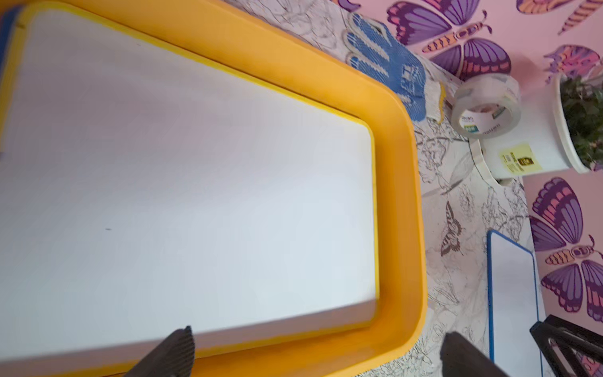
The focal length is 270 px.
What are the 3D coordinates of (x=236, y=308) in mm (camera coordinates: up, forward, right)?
(-97, 235, -56)

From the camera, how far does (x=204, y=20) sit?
0.717 feet

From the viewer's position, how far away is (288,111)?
0.974ft

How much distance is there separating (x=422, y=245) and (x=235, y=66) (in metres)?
0.251

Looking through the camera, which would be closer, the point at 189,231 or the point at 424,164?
the point at 189,231

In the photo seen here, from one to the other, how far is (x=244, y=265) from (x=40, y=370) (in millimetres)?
135

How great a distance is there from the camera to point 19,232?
17.8 centimetres

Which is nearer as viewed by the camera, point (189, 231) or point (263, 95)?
point (189, 231)

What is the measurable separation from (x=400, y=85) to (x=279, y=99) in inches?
8.76

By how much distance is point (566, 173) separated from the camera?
1.990 ft

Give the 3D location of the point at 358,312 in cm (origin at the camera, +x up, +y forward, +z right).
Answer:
(-12.9, 29.0, 6.4)

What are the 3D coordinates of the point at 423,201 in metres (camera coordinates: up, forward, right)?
(-0.019, 0.403, 0.190)

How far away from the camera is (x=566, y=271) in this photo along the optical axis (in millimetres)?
587

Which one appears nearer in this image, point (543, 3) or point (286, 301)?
point (286, 301)

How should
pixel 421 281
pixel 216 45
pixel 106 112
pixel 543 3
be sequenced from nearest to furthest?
pixel 106 112 < pixel 216 45 < pixel 421 281 < pixel 543 3

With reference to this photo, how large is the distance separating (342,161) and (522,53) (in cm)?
45.7

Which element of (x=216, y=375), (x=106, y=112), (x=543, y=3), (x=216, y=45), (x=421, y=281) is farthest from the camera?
(x=543, y=3)

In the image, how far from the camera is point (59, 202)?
190 millimetres

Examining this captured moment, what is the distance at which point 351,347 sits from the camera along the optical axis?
239 millimetres

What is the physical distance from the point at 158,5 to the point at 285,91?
126 mm

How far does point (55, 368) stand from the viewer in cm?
17.5

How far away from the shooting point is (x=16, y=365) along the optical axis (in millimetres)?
167

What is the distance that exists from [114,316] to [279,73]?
0.760ft
